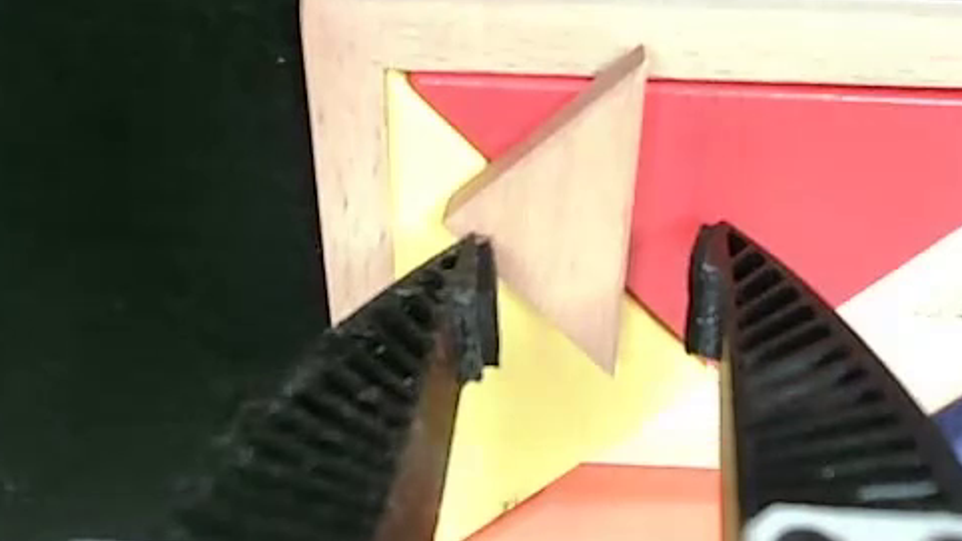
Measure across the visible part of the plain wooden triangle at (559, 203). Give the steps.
Actual size ≈ 2.5 cm
Endpoints: (458, 192), (631, 211)
Size in pixels = √((631 - 458)² + (211 - 192)²) = 174 px
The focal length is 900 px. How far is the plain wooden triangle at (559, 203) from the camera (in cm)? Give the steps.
Depth = focal length × actual size / size in pixels = 900 × 2.5 / 174 = 12.9 cm
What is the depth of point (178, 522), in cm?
8.2
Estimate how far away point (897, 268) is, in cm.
13.5
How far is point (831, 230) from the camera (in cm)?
13.2
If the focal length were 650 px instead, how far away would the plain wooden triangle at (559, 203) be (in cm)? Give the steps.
Depth = focal length × actual size / size in pixels = 650 × 2.5 / 174 = 9.3 cm
